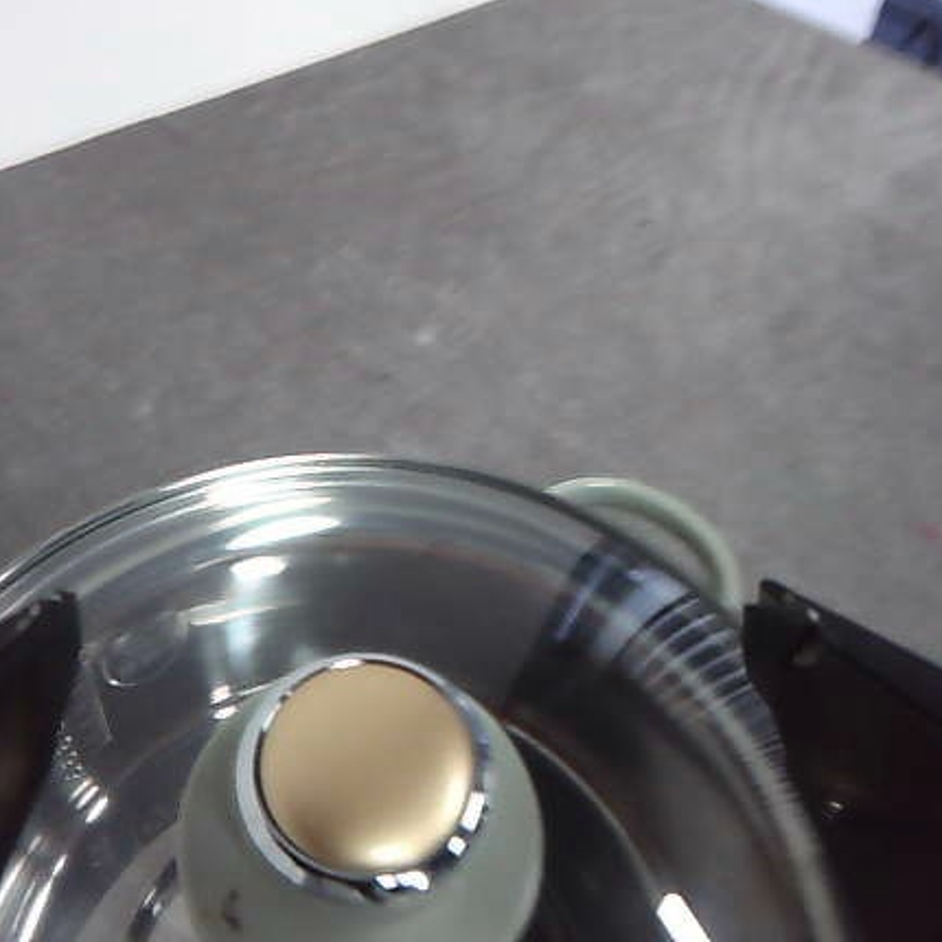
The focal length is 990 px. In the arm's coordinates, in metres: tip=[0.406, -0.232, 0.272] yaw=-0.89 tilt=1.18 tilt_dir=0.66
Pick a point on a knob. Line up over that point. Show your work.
Knob: at (369, 778)
Going straight down, the gripper lands at: (401, 822)
Gap right in the picture ≈ -0.006 m
Gap up in the picture ≈ 0.007 m
Picture right, in the arm's axes = (cos(yaw), sin(yaw)) = (cos(-0.89), sin(-0.89)) = (0.629, -0.777)
Picture up, in the arm's axes = (-sin(yaw), cos(yaw)) = (0.777, 0.629)
Move = gap right · picture right + gap up · picture up = -0.006 · (0.629, -0.777) + 0.007 · (0.777, 0.629) = (0.002, 0.009) m
New position = tip + move = (0.406, -0.232) + (0.002, 0.009) = (0.408, -0.223) m
Length of the move = √(0.002² + 0.009²) = 0.009 m
Already lined up (within 0.02 m)? 0.009 < 0.02, so yes
